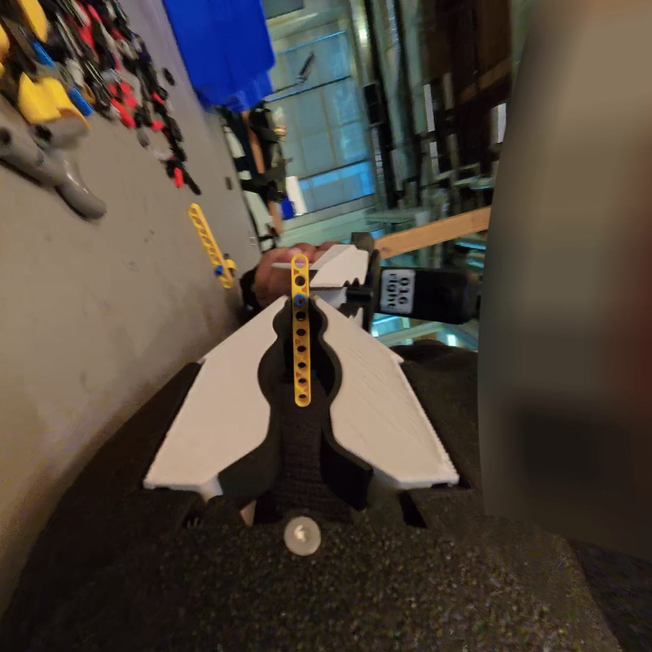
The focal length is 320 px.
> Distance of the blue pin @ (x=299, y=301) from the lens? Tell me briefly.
Somewhere near 0.141 meters.
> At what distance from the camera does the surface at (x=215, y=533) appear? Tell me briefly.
Close to 0.050 meters.
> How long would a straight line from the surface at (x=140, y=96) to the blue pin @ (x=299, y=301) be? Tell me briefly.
The distance is about 0.166 meters.
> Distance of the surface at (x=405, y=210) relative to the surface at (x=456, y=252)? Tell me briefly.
Just about 1.158 meters.
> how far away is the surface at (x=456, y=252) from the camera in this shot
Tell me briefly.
Approximately 3.922 meters.
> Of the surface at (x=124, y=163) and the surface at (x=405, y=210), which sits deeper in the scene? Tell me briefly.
That's the surface at (x=405, y=210).
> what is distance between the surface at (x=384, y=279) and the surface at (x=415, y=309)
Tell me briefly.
0.040 meters
